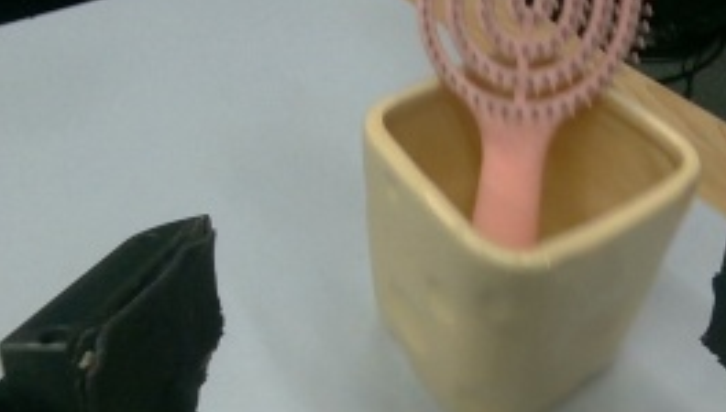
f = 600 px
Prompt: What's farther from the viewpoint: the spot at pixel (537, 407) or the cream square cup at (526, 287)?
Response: The spot at pixel (537, 407).

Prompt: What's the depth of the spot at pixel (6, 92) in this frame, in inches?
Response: 16.0 in.

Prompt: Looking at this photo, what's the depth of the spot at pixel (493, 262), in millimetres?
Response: 150 mm.

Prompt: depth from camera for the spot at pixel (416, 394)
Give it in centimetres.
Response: 23.9 cm.

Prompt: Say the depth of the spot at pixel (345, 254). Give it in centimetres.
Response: 29.3 cm.

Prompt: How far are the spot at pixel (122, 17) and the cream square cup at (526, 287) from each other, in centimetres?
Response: 42.3 cm.

